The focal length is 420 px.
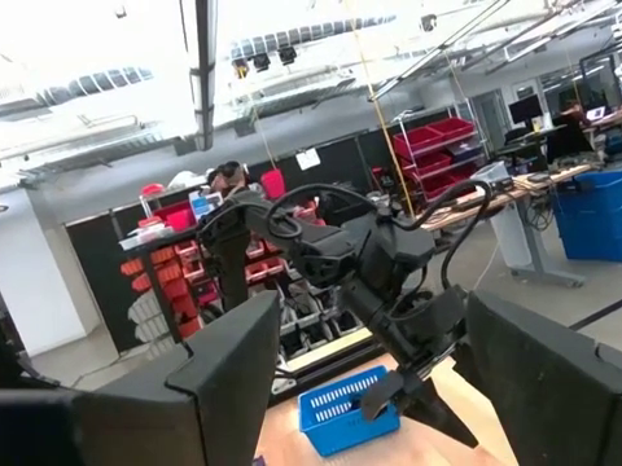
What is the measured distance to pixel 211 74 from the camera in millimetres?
3412

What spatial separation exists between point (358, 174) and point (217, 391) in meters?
4.953

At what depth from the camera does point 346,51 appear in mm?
4833

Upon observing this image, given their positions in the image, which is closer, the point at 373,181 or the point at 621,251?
the point at 621,251

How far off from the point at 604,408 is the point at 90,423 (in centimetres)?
6.5

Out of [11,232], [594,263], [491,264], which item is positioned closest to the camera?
[594,263]

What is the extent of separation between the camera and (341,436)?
59.3 cm

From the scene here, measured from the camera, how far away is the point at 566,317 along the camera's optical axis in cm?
244.9

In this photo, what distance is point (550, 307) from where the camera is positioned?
104.36 inches

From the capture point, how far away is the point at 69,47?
348.2 cm

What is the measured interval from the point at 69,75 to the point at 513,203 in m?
3.902

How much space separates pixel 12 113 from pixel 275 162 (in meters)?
2.510

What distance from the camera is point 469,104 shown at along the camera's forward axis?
16.668 feet

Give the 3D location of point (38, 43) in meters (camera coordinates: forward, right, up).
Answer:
(3.347, -2.128, 1.486)

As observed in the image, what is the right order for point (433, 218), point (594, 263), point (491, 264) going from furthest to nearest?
point (491, 264) > point (594, 263) > point (433, 218)

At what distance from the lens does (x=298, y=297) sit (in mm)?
2502

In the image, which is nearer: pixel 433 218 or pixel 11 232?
pixel 433 218

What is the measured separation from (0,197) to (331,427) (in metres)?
5.536

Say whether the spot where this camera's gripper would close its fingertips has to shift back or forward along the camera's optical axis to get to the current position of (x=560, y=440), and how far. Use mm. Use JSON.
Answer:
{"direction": "back", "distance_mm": 42}

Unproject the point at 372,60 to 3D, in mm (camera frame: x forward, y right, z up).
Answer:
(5007, 753, 2090)

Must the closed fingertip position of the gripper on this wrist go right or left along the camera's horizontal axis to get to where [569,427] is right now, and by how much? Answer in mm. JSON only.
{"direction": "right", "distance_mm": 25}

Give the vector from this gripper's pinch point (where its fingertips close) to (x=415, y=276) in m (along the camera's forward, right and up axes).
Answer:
(0.338, 0.098, -0.028)

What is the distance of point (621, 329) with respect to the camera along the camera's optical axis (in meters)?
2.123

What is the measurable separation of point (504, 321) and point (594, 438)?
0.027 meters

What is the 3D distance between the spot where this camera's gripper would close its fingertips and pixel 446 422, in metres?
0.346

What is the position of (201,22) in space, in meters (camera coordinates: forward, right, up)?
(2.517, -0.649, 1.257)

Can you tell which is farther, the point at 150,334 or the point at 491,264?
the point at 491,264
